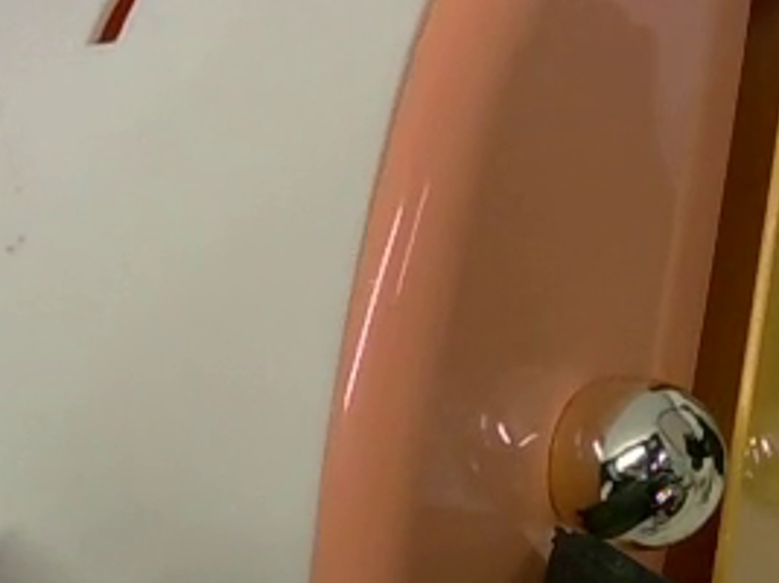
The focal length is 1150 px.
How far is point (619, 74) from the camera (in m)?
0.147
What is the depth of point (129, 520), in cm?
14.6
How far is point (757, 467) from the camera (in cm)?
17.8
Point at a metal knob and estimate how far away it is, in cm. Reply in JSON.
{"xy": [640, 456], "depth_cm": 14.3}
